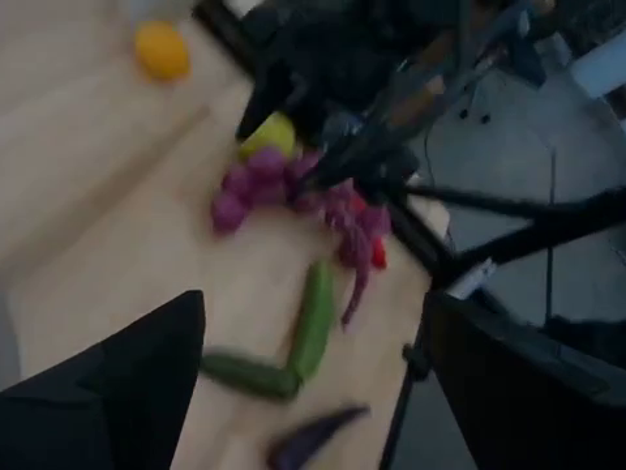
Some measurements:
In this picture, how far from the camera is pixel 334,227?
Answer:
614 mm from the camera.
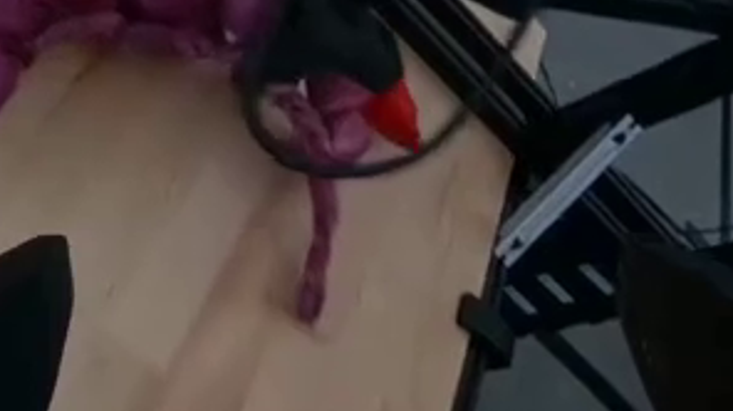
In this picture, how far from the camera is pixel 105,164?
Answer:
438 mm from the camera.
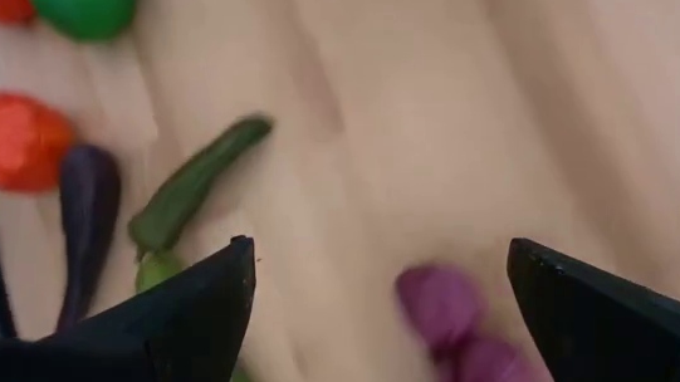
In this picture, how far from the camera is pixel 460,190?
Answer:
256 mm from the camera.
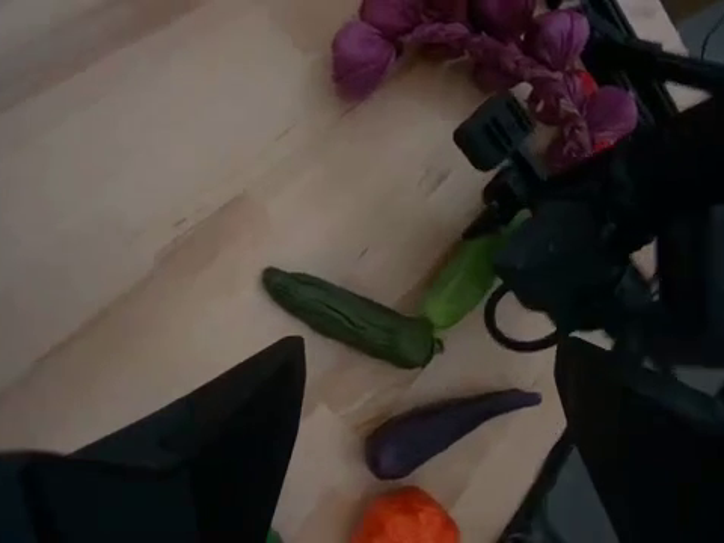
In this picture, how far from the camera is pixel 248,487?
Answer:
76 mm from the camera.
